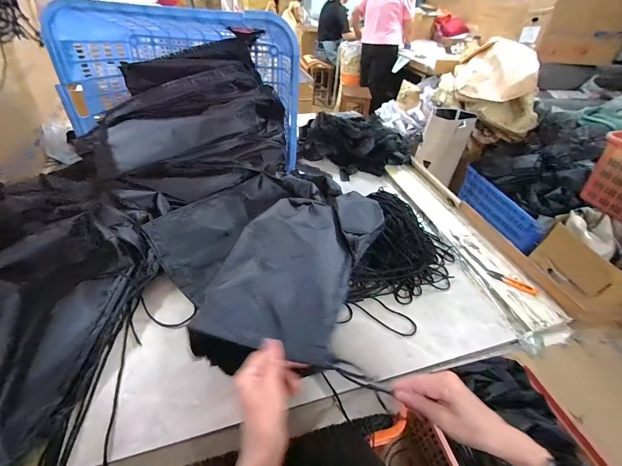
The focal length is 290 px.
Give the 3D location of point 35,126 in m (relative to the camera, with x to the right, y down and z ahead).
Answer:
(-0.778, -0.302, 0.820)

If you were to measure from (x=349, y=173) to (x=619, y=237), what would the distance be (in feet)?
3.871

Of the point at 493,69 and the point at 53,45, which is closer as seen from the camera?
the point at 53,45

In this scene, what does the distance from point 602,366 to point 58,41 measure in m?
2.181

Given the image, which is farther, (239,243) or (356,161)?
(356,161)

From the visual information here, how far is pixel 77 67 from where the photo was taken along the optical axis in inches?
29.06

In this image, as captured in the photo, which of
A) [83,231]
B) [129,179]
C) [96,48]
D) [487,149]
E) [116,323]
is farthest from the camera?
[487,149]

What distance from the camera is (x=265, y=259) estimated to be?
1.781 feet

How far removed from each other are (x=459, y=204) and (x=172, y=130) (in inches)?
31.60

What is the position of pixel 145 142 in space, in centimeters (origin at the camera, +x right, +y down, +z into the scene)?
(-41.9, -22.9, 73.2)

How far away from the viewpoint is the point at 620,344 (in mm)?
1328

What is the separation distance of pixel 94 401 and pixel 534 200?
76.42 inches

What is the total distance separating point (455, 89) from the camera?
1726mm

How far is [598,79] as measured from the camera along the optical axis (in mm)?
1934

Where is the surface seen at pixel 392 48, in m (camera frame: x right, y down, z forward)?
(0.668, -1.516, 2.384)

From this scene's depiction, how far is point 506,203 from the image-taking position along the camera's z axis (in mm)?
1535

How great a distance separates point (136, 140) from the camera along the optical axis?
28.73 inches

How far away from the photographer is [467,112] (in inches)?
69.66

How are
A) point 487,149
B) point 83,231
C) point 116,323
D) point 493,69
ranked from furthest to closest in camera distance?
point 487,149 > point 493,69 > point 83,231 > point 116,323

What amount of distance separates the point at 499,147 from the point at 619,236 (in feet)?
2.727

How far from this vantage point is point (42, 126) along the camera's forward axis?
835 mm

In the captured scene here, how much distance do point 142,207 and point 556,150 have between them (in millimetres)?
2111

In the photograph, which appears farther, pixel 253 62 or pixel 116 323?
pixel 253 62
